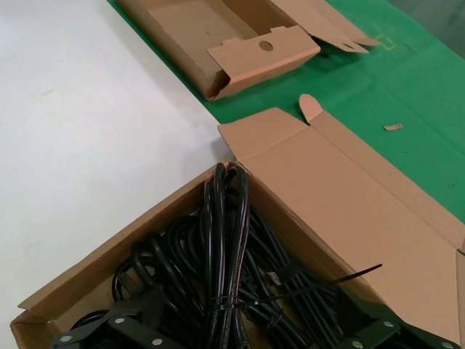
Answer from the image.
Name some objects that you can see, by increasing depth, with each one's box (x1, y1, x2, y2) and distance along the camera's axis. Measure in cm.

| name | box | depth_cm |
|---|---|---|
| black cable bundle | [112, 164, 379, 349] | 19.7 |
| open cardboard box | [12, 95, 465, 349] | 32.4 |
| open cardboard box | [118, 0, 320, 100] | 33.1 |

